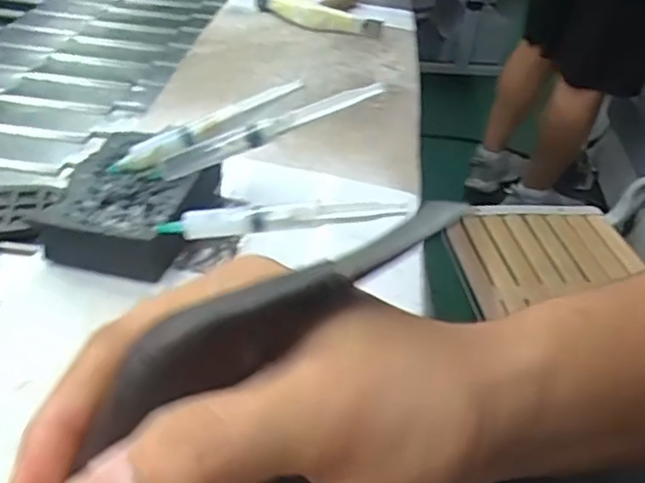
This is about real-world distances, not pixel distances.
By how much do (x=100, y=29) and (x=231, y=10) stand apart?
203 millimetres

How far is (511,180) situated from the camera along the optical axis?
6.170ft

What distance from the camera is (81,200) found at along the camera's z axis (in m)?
0.402

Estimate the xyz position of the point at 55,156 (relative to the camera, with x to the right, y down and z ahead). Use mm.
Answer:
(-257, -82, 609)

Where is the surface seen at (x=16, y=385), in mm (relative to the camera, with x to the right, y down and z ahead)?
(-157, 74, 326)

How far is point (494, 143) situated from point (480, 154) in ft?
0.164

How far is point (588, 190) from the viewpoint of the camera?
6.464 feet

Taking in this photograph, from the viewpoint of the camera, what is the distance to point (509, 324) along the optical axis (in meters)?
0.201

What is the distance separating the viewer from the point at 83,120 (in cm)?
68.0

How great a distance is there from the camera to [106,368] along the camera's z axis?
172 millimetres

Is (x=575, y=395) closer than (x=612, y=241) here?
Yes

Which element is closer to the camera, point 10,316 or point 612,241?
point 10,316

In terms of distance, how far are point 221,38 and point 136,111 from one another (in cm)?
13.8

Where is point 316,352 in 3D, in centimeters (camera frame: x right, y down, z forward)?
(-0.1, 2.9, 16.2)

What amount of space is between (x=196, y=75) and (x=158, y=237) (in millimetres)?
343

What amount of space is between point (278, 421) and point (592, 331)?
0.404 feet

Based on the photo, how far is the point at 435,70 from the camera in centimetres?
260.2

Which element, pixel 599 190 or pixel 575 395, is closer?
pixel 575 395

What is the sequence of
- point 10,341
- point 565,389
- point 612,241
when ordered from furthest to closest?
point 612,241 > point 10,341 > point 565,389

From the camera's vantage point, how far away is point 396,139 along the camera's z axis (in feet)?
1.874

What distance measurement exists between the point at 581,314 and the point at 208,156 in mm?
280

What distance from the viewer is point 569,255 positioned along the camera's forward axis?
940 mm

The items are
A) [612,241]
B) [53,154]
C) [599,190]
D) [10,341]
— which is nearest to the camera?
[10,341]
